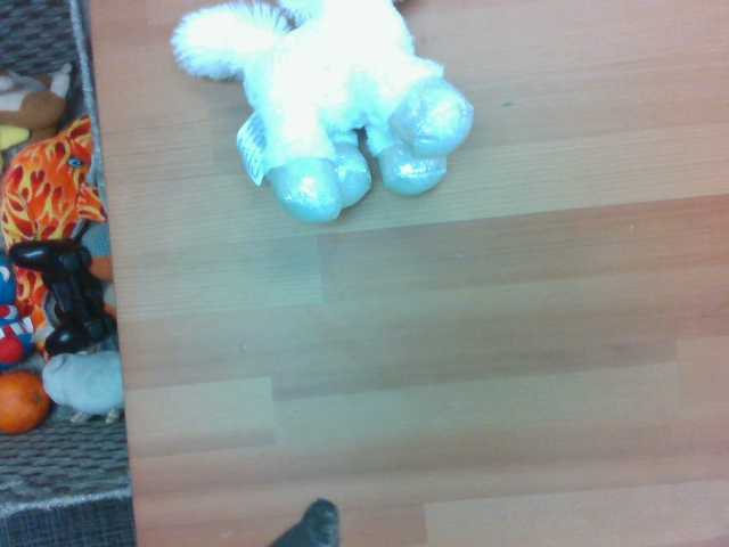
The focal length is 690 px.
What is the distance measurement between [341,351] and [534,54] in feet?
0.72

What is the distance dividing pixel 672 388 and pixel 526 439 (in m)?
0.09

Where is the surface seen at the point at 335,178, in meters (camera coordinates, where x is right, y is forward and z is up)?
(-0.017, 0.374, 0.048)

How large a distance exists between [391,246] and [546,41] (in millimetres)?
160

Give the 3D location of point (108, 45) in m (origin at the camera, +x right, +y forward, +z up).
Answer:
(-0.161, 0.437, 0.139)

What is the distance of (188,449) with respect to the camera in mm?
429

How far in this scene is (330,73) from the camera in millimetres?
373

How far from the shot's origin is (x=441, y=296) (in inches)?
16.86

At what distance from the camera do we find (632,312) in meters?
0.43

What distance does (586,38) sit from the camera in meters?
0.43

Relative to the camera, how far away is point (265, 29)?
1.303ft

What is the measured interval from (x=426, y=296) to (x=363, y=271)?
1.65 inches

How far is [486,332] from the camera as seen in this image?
0.43 metres

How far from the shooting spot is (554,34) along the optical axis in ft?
1.42

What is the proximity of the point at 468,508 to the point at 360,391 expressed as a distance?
9.7 centimetres

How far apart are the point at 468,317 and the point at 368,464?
0.359 ft

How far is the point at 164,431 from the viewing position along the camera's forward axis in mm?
430

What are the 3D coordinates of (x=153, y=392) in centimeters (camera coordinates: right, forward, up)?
(-13.2, 43.1, -7.8)
